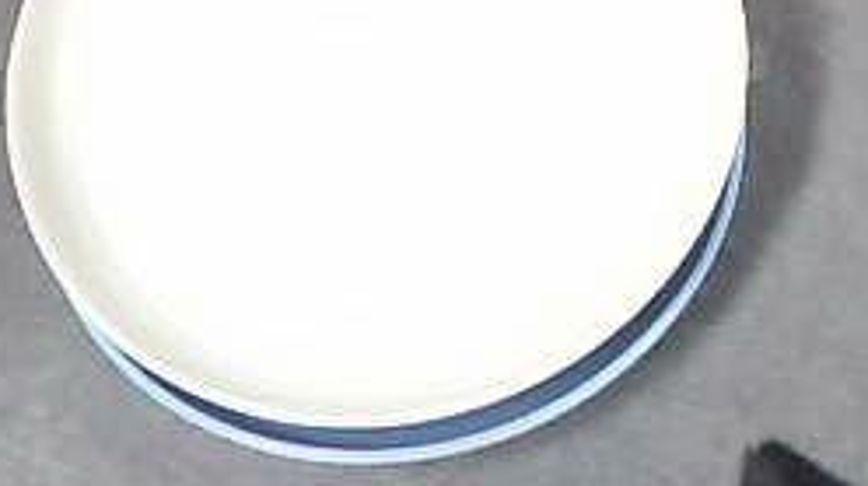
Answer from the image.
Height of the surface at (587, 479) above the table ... 0.0 cm
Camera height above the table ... 40.7 cm
